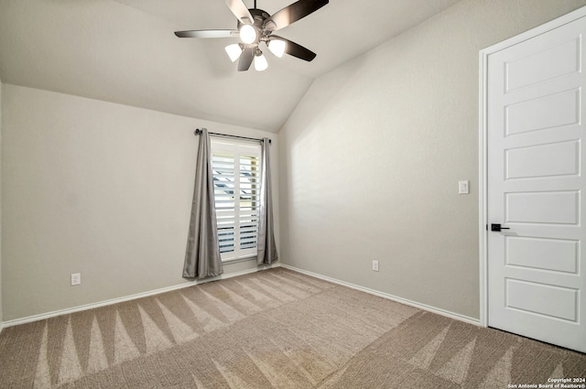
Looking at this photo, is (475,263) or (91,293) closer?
(475,263)

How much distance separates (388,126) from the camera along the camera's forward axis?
9.67 ft

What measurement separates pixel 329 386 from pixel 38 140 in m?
3.56

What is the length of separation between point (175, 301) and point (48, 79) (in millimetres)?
2750

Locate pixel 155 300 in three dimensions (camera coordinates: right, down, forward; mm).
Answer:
(-1680, 1295, 3068)

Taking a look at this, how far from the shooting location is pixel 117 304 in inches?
117

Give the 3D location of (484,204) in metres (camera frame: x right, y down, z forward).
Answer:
(1.72, 0.09, 2.26)

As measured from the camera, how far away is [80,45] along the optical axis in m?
2.48

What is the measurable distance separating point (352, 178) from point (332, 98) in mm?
1192

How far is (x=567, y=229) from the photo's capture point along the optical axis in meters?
1.90

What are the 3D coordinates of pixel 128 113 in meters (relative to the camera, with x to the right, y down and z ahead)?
(-2.06, -1.02, 3.15)

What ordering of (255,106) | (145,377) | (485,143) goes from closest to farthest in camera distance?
(145,377) → (485,143) → (255,106)

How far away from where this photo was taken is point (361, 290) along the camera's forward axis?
323cm

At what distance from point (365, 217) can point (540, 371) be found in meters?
1.91

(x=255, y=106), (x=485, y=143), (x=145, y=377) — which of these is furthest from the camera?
(x=255, y=106)

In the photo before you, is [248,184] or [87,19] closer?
[87,19]

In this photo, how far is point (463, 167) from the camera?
7.83 ft

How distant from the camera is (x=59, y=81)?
2.65 m

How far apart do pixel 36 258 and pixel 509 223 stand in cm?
457

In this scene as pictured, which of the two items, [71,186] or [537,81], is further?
[71,186]

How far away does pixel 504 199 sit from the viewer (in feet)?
7.12

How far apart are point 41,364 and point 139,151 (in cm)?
226

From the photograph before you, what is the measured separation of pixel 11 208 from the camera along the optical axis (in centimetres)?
251
